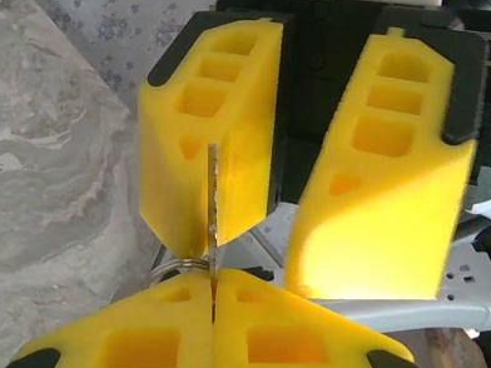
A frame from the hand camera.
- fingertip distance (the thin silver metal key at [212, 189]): 2.2 cm
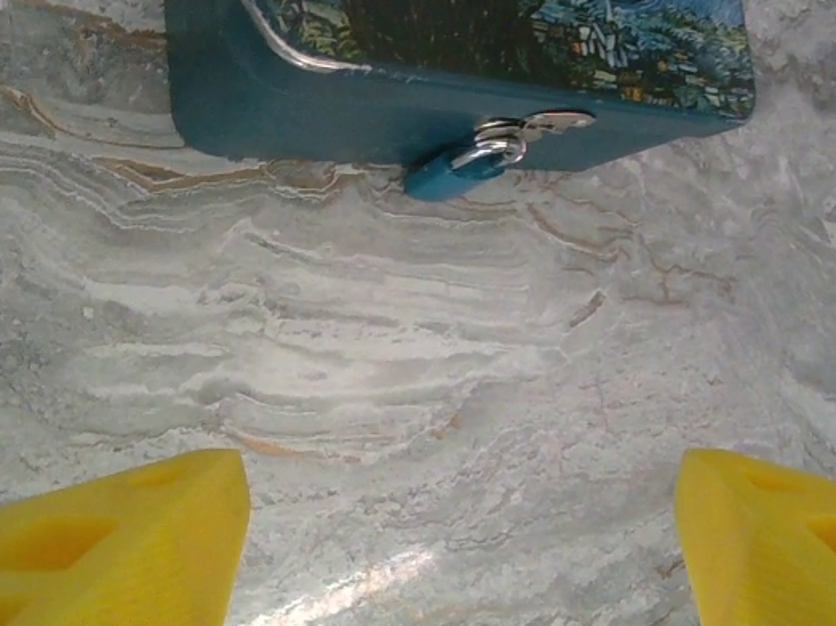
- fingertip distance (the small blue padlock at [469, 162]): 11.6 cm
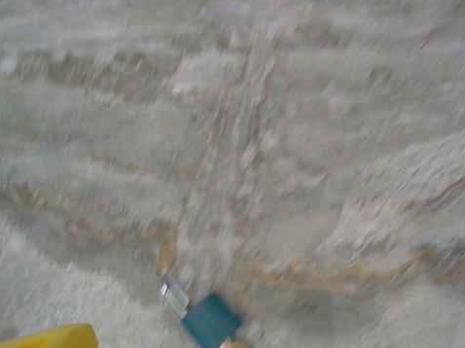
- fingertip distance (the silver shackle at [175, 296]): 14.3 cm
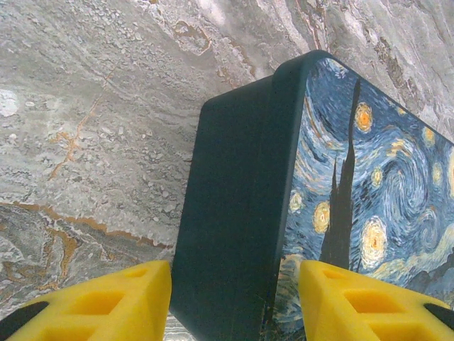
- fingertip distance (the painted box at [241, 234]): 1.5 cm
